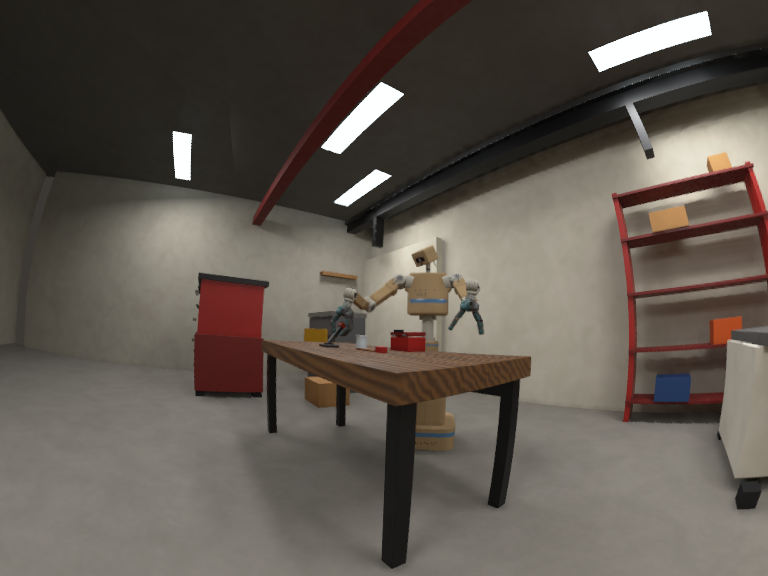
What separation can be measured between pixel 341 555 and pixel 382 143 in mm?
4229

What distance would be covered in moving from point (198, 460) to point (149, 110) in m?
4.005

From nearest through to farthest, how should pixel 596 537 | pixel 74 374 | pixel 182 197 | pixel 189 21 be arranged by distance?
1. pixel 596 537
2. pixel 189 21
3. pixel 74 374
4. pixel 182 197

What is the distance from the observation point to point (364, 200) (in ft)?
18.299

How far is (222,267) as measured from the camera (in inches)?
196.61

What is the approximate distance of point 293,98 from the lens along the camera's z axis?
275.7 cm

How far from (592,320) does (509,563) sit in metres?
2.947

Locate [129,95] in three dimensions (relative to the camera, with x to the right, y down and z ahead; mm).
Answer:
(-3118, -2358, 2017)

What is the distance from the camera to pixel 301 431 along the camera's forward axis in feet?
7.603

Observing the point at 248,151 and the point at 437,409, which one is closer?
the point at 437,409

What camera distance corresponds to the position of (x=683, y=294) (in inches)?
73.97

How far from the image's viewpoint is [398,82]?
2.558 metres

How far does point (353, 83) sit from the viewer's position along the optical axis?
6.701 feet

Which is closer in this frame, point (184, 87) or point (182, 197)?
point (184, 87)

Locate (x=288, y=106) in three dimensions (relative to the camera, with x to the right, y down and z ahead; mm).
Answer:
(-1140, -2166, 2886)

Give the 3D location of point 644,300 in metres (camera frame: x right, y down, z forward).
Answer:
(2.828, 0.136, 2.273)

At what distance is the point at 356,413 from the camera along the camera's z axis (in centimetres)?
305.6

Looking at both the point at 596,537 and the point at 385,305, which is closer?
the point at 596,537

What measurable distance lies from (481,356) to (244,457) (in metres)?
1.681

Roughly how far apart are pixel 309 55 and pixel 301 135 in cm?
140.9

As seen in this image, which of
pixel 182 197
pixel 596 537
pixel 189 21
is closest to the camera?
pixel 596 537

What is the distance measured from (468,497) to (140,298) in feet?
18.566

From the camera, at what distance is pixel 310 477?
1.488 meters
